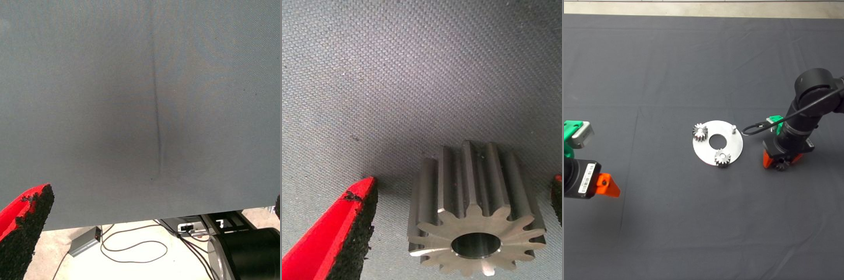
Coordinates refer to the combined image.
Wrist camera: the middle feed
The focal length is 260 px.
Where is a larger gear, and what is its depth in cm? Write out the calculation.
Position in the image: (475, 230)
Endpoints: (411, 202), (540, 215)
Apparent span = sqrt((540 - 411)**2 + (215 - 202)**2) = 130 px
Actual span ~ 3.9 cm
Depth = focal length * actual span / apparent span = 260 * 3.9 / 130 = 7.8 cm
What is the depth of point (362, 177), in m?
0.093
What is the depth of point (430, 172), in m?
0.084
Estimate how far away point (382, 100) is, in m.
0.076
